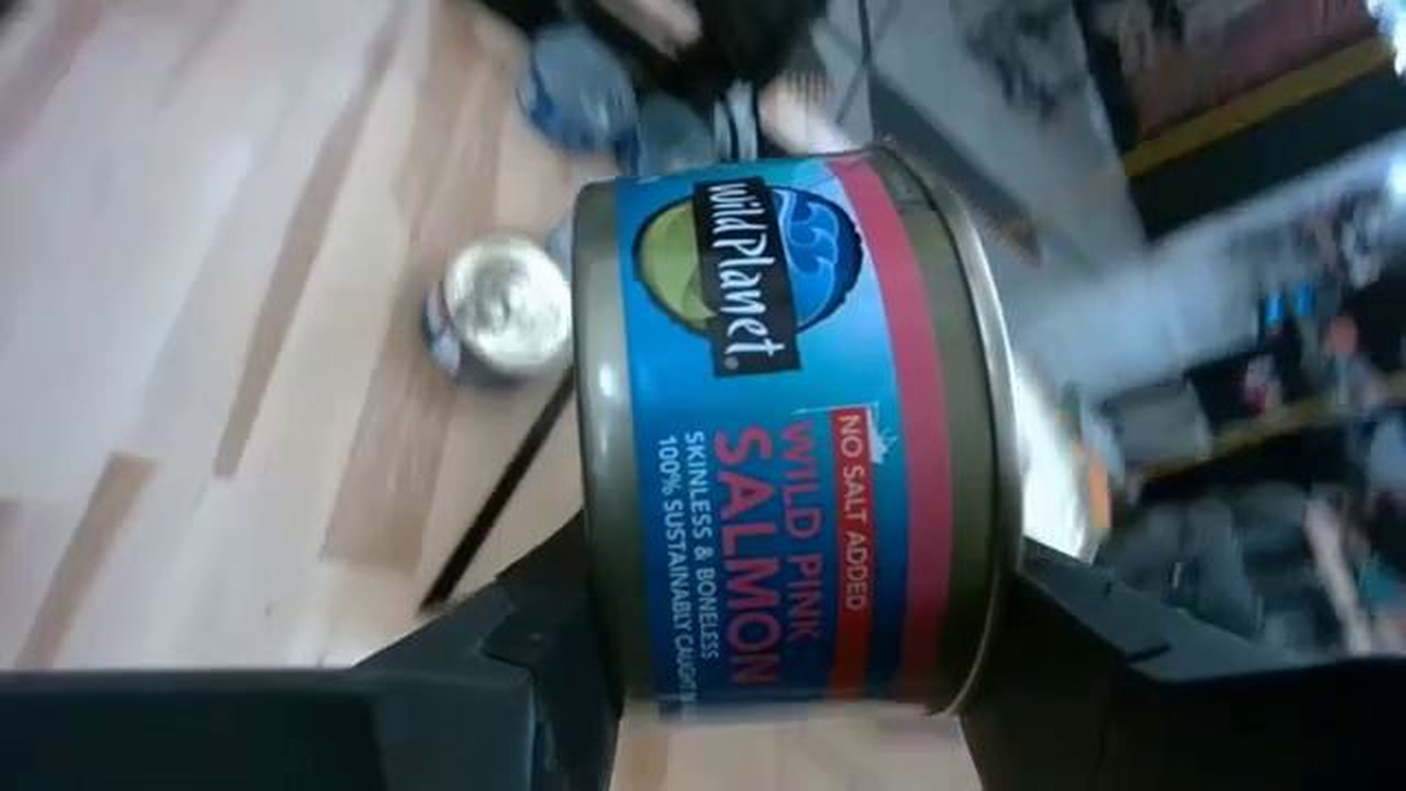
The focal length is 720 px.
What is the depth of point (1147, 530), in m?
3.01
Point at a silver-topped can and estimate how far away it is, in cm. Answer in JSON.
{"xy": [499, 297], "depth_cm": 40.2}
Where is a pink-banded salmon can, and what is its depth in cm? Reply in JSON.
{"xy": [798, 414], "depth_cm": 7.4}
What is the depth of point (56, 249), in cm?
29.6
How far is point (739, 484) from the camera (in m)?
0.07
